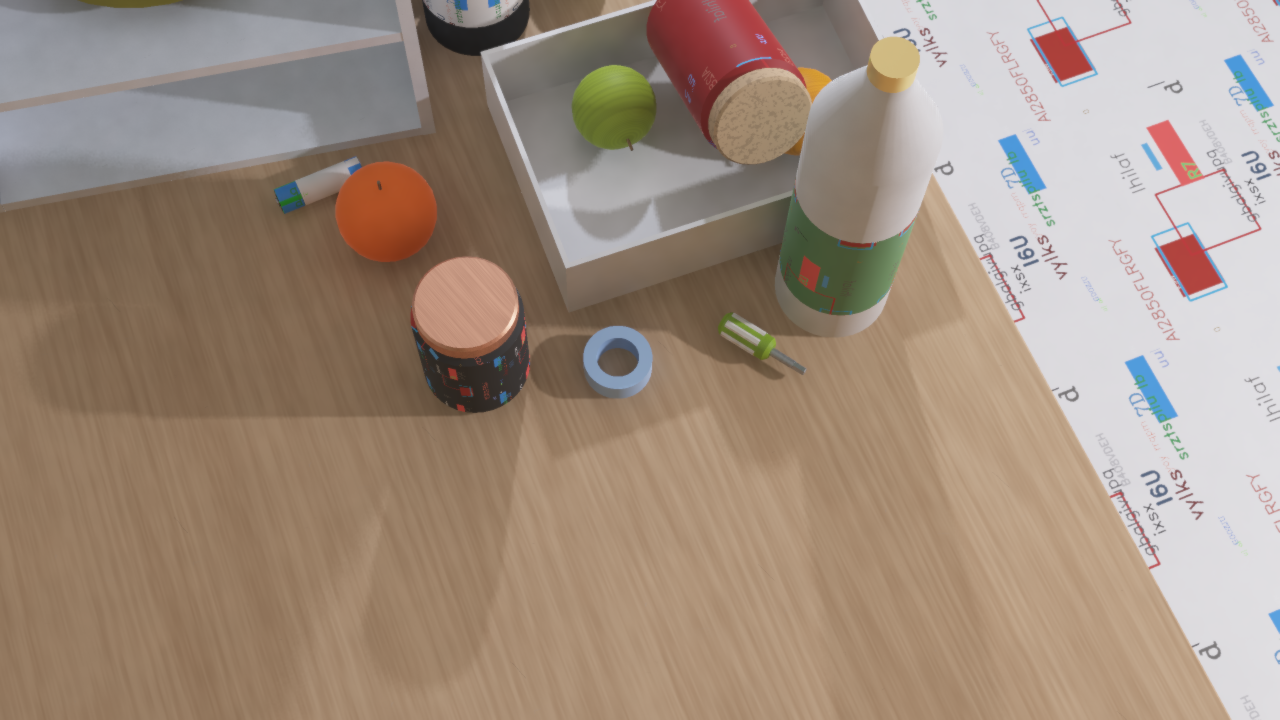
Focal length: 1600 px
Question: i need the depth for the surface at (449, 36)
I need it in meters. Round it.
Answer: 1.3 m.

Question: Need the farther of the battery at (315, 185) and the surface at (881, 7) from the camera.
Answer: The surface at (881, 7).

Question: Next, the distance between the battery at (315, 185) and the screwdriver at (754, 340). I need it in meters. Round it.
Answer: 0.4 m.

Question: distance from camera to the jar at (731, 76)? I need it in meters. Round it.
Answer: 1.2 m.

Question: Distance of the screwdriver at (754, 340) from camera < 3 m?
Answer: Yep.

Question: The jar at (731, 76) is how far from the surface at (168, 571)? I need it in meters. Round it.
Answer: 0.5 m.

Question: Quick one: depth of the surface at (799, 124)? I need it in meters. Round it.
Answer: 1.2 m.

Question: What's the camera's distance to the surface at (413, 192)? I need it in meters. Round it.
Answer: 1.2 m.

